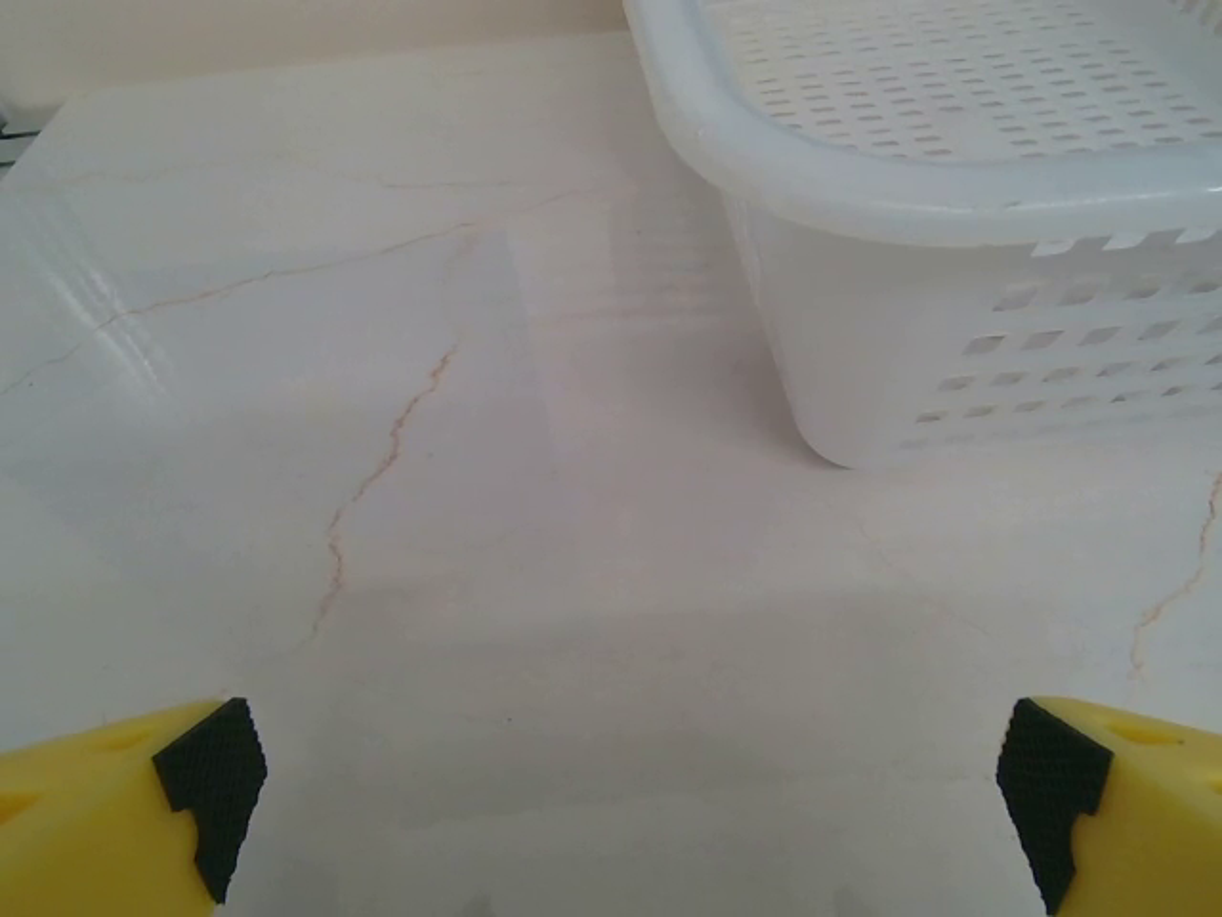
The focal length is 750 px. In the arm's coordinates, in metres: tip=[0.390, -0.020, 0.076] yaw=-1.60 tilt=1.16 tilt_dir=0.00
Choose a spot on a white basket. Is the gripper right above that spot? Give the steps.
White basket: pixel (974, 186)
Where the gripper would land: (644, 858)
Offset right in the picture ≈ 0.045 m
Offset up in the picture ≈ 0.048 m
Picture right, in the arm's axes = (cos(yaw), sin(yaw)) = (cos(-1.60), sin(-1.60)) = (-0.029, -1.000)
Picture up, in the arm's axes = (-sin(yaw), cos(yaw)) = (1.000, -0.029)
Move = offset right * picture right + offset up * picture up = 0.045 * (-0.029, -1.000) + 0.048 * (1.000, -0.029) = (0.047, -0.046) m
Target = tip + move = (0.390, -0.020) + (0.047, -0.046) = (0.437, -0.066) m
Distance to move = sqrt(0.047^2 + (-0.046)^2) = 0.066 m
Lined up (within 0.02 m)? 0.066 >= 0.02, so no
